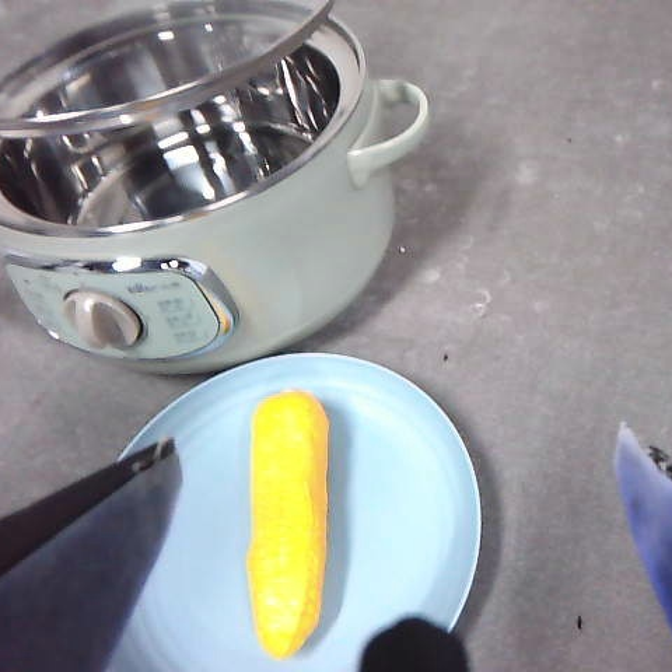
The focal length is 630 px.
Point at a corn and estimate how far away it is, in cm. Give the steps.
Position in the image: (290, 426)
Edge pixels: (252, 524), (324, 525)
Size in pixels = √((324 − 252)² + (525 − 524)²) = 72 px
True size ≈ 3.5 cm
Depth = focal length × true size ÷ size in pixels = 630 × 3.5 ÷ 72 = 30.6 cm
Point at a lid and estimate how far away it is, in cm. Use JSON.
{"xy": [86, 41], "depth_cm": 41.5}
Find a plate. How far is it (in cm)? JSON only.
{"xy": [402, 549], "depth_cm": 32.0}
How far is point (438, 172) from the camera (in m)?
0.507
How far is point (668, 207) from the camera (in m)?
0.455
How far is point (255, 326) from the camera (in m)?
0.357
